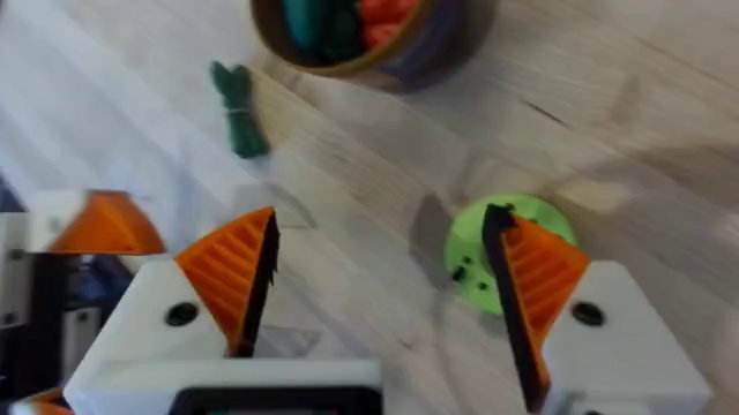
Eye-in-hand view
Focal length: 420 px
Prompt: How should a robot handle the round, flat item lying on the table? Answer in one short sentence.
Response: Grip it gently by its opposite edges, as it is flat and low on the table.

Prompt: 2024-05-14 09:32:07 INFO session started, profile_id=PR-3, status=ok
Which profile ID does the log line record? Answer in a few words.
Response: PR-3

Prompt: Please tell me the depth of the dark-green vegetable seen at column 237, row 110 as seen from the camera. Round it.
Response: From the lens, the dark-green vegetable seen at column 237, row 110 is about 40 cm away.

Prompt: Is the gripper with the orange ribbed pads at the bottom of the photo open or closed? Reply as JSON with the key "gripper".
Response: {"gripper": "open"}

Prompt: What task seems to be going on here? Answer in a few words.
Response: Picking up and sorting toy-like food items

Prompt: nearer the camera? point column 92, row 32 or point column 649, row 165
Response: Of point column 92, row 32 and point column 649, row 165, the camera is closer to point column 649, row 165.

